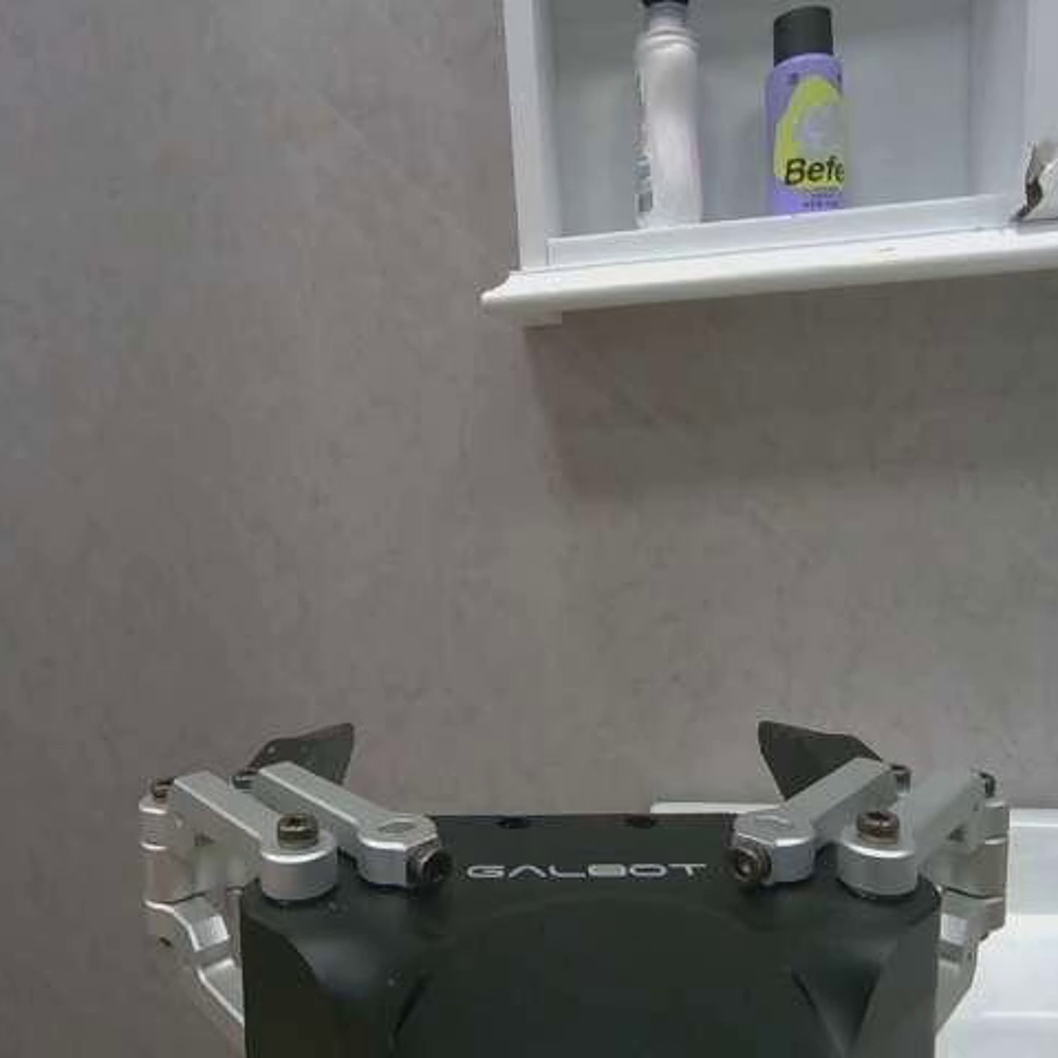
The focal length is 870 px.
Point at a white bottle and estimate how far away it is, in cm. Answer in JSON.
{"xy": [668, 113], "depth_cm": 53.1}
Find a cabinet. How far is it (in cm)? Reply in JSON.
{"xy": [774, 265], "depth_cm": 48.4}
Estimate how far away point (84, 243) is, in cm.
69.9
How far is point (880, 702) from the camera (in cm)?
63.7
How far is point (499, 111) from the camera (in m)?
0.620
